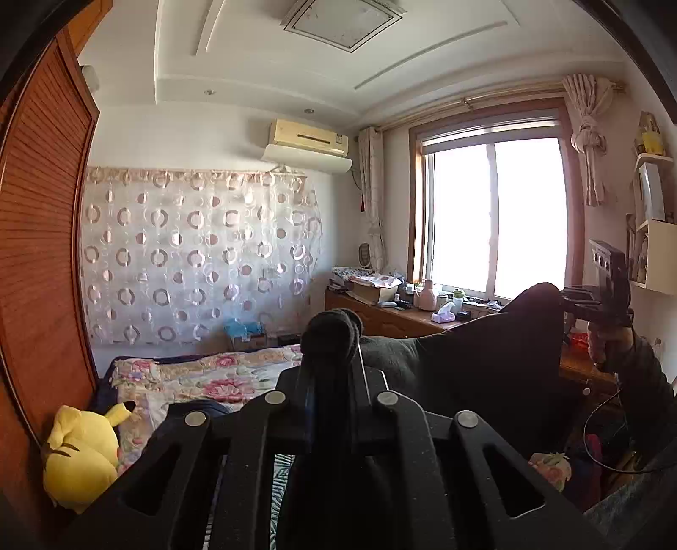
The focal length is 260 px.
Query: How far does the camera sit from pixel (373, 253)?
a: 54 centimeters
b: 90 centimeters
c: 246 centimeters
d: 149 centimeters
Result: c
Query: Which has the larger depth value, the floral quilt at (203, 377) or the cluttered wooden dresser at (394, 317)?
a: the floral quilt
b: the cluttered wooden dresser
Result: b
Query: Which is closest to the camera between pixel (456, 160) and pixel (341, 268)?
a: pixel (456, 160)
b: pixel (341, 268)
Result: a
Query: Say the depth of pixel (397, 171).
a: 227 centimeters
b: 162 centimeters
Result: a
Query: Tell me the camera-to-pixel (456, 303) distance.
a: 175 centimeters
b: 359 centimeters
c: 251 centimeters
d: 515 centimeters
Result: a
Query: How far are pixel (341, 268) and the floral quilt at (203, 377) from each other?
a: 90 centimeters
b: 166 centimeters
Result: b
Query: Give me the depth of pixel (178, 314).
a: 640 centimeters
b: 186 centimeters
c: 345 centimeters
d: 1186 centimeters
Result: b
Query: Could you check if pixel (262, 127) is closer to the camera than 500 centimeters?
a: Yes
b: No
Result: a
